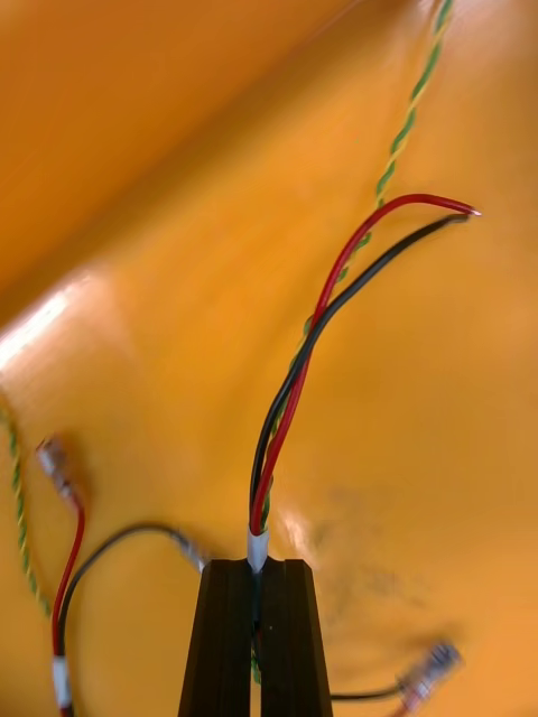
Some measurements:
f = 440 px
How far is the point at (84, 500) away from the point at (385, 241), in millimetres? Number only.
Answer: 109
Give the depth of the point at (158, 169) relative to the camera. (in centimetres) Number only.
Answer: 9.9
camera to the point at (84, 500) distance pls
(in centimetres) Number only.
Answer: 12.9
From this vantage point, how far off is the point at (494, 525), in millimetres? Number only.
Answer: 133
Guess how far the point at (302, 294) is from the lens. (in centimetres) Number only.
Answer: 10.9
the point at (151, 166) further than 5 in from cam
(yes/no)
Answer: No
